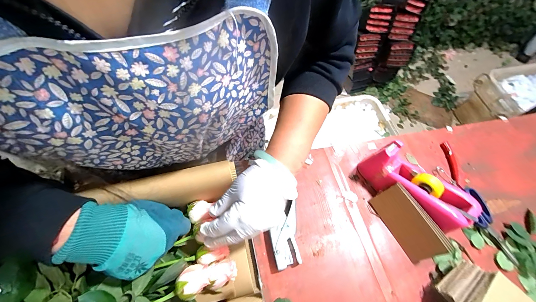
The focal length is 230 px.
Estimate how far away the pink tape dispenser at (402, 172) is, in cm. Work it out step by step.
Endpoints: (371, 155), (466, 227)
Real size ≈ 24.5 cm
Apparent size = √((466 − 371)² + (227 − 155)²) = 119 px
Depth = focal length × real size ÷ apparent size = 230 × 24.5 ÷ 119 = 47.4 cm
